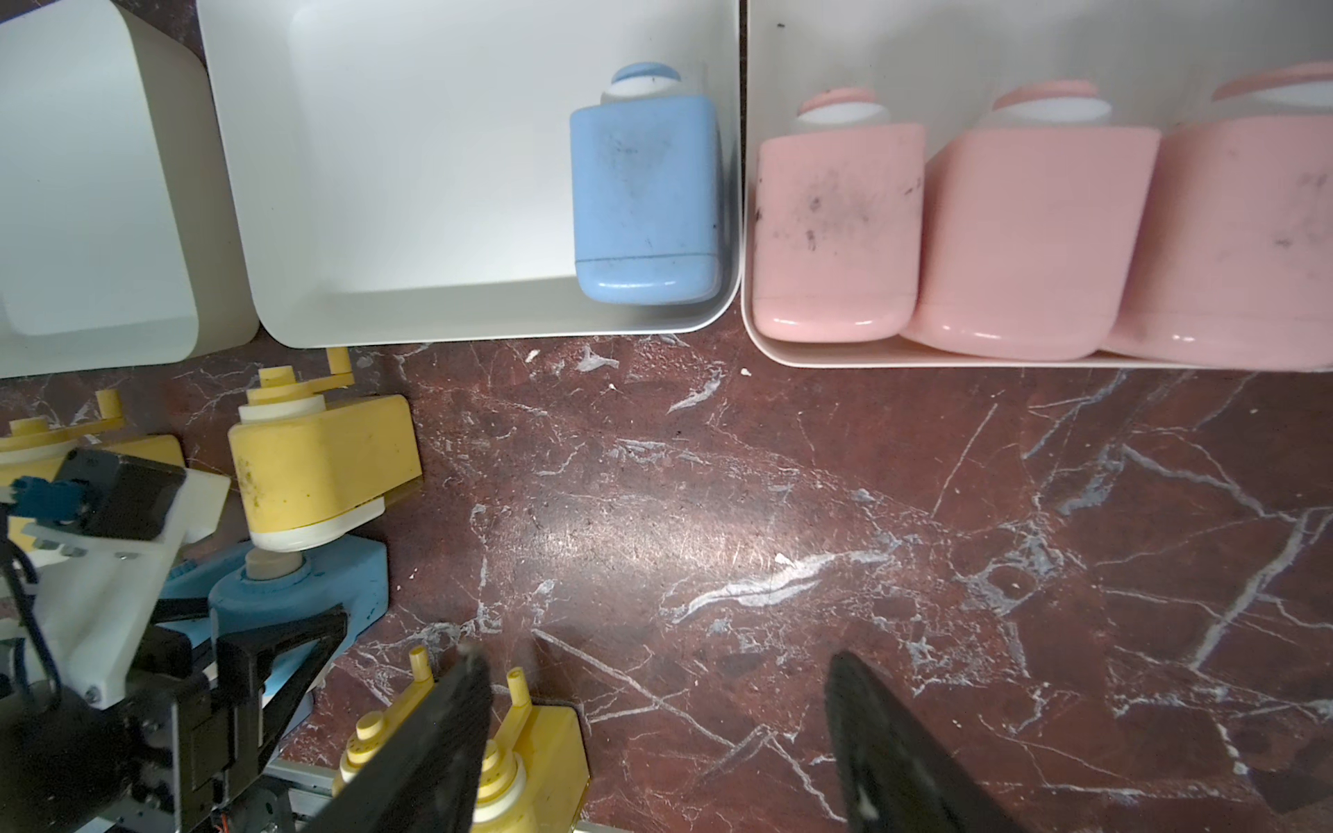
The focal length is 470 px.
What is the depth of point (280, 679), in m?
0.253
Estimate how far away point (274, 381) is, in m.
0.237
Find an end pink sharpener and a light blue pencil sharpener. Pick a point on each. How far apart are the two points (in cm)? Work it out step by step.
End pink sharpener: pixel (844, 171), depth ~ 15.0 cm
Light blue pencil sharpener: pixel (646, 146), depth ~ 16.2 cm
Difference across the image ~ 6.6 cm
Depth difference = 16.2 - 15.0 = 1.2 cm
Straight-line distance = sqrt(difference across the image**2 + depth difference**2) = sqrt(6.6**2 + 1.2**2) = 6.7 cm
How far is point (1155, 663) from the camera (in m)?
0.230
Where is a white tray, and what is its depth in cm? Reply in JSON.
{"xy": [396, 111], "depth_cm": 26.3}
